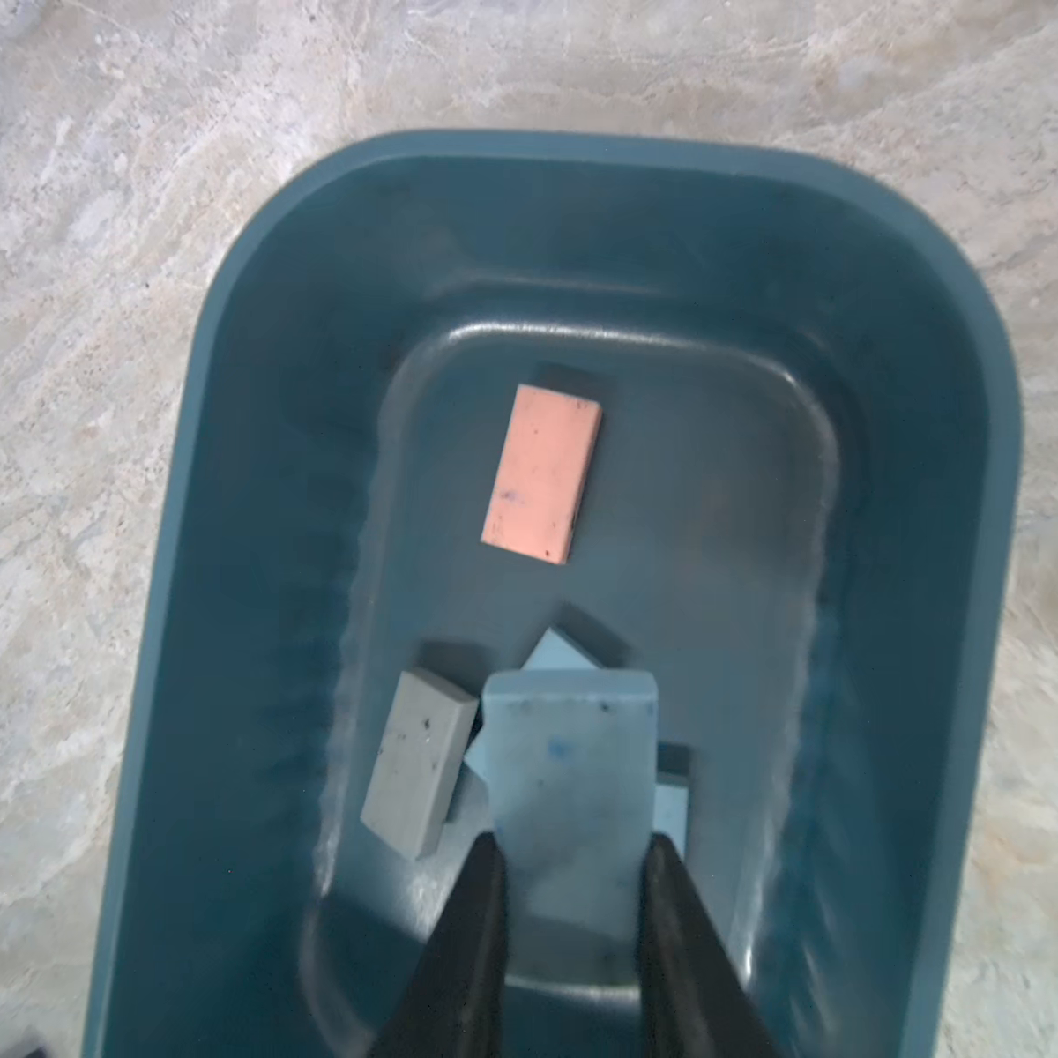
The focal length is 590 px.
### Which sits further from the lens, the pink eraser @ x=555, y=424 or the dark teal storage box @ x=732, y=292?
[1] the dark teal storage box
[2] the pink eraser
[2]

